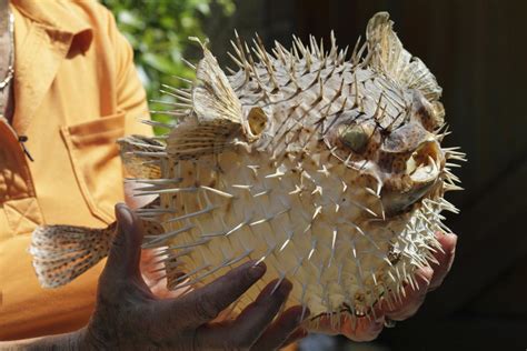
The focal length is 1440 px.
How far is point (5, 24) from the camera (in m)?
1.78
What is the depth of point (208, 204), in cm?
138.1
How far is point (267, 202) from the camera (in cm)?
136.2
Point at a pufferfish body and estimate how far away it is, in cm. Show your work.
Location: (295, 173)
Opposite edges: (35, 237), (441, 140)
Size in the image = √((441 − 35)² + (237 − 140)²) = 417 px
Actual size ≈ 40.1 cm
Depth = focal length × actual size / size in the image = 1440 × 40.1 / 417 = 138.5 cm
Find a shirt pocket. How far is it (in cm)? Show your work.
Location: (97, 162)
Opposite edges: (92, 120), (105, 221)
Size in the image = √((105 − 92)² + (221 − 120)²) = 102 px
Actual size ≈ 12.8 cm
Depth = focal length × actual size / size in the image = 1440 × 12.8 / 102 = 180.7 cm
